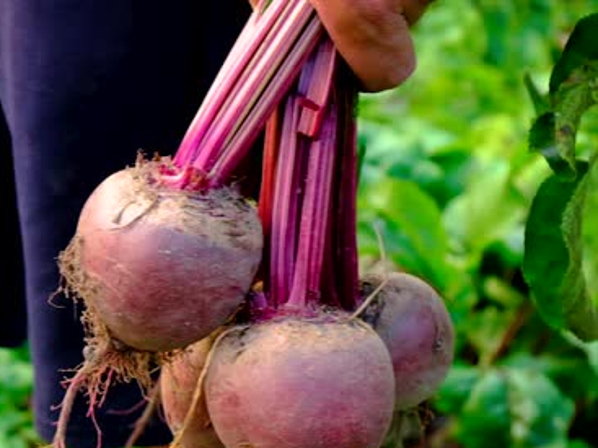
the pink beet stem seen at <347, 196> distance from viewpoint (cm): 101.9
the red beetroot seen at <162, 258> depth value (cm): 98.5
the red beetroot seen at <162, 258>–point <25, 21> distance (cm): 16.7
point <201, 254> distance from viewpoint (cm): 98.4
